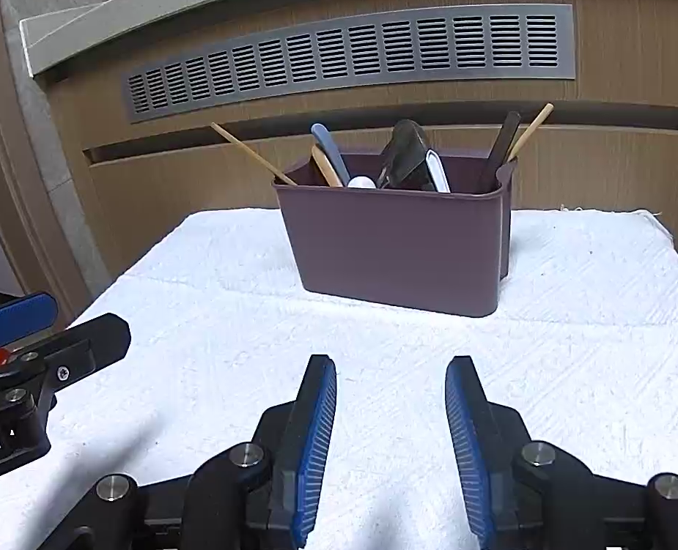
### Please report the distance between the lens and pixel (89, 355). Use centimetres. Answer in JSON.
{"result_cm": 14.7}

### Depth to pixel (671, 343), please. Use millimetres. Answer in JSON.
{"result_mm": 260}

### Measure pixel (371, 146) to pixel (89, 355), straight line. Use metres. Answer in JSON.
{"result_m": 0.420}

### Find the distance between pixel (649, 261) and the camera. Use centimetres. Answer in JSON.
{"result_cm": 34.3}

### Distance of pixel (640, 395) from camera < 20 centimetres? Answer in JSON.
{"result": false}

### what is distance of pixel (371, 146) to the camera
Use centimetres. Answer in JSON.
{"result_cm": 50.5}

